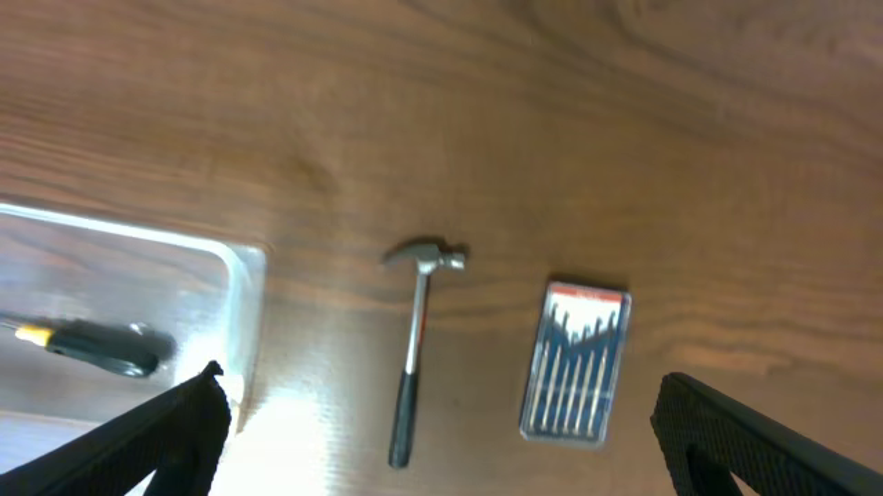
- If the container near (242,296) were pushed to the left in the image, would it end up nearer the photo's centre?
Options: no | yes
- no
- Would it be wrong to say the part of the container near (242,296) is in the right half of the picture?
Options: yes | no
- yes
